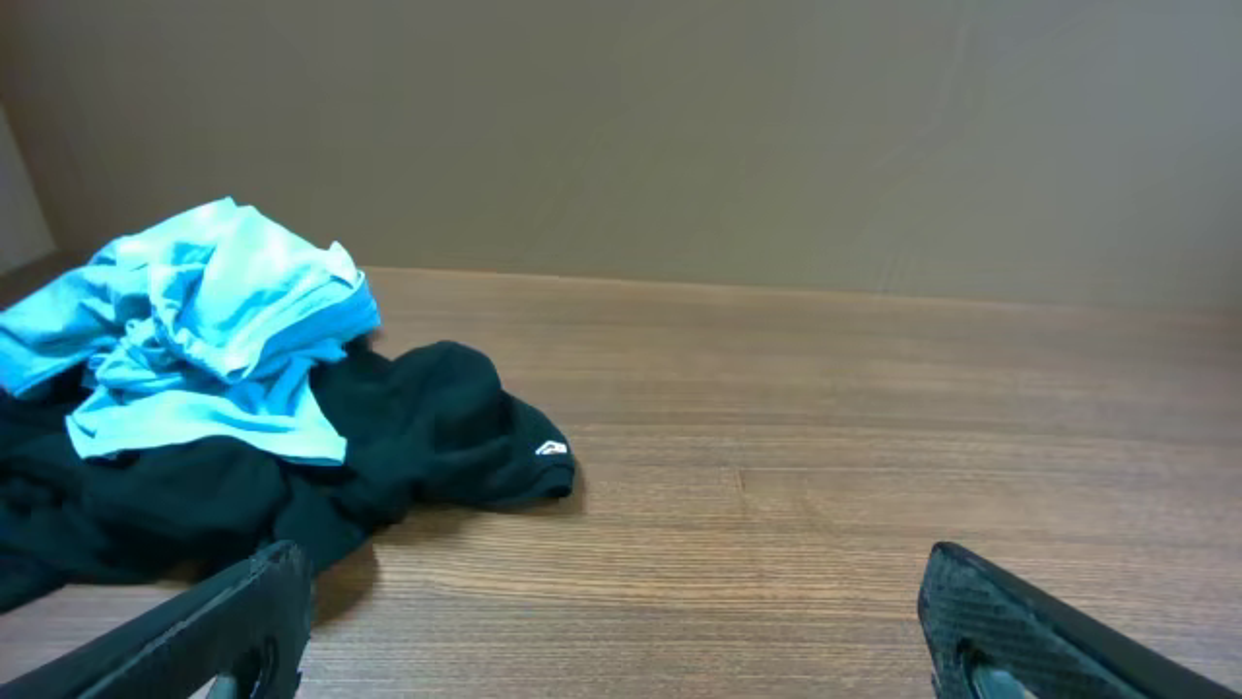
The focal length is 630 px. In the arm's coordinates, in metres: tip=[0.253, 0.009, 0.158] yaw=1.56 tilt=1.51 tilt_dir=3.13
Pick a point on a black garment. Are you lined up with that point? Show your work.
Black garment: pixel (105, 521)
Where the gripper would land, going straight down: below the image
Error right in the image: about -0.218 m
Error up in the image: about 0.135 m
Image right, in the arm's axes = (cos(yaw), sin(yaw)) = (cos(1.56), sin(1.56)) = (0.011, 1.000)
Image up, in the arm's axes = (-sin(yaw), cos(yaw)) = (-1.000, 0.011)
Move = error right * image right + error up * image up = -0.218 * (0.011, 1.000) + 0.135 * (-1.000, 0.011) = (-0.137, -0.217) m
Target = tip + move = (0.253, 0.009) + (-0.137, -0.217) = (0.116, -0.208) m
Distance to move = sqrt((-0.137)^2 + (-0.217)^2) = 0.257 m
Lined up (within 0.02 m)? 0.257 >= 0.02, so no
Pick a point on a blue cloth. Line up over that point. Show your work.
Blue cloth: pixel (204, 309)
Where the gripper would land, going straight down: below the image
Error right in the image: about -0.220 m
Error up in the image: about 0.237 m
Image right, in the arm's axes = (cos(yaw), sin(yaw)) = (cos(1.56), sin(1.56)) = (0.011, 1.000)
Image up, in the arm's axes = (-sin(yaw), cos(yaw)) = (-1.000, 0.011)
Move = error right * image right + error up * image up = -0.220 * (0.011, 1.000) + 0.237 * (-1.000, 0.011) = (-0.239, -0.217) m
Target = tip + move = (0.253, 0.009) + (-0.239, -0.217) = (0.014, -0.208) m
Distance to move = sqrt((-0.239)^2 + (-0.217)^2) = 0.323 m
Lined up before moving (within 0.02 m)? 0.323 >= 0.02, so no
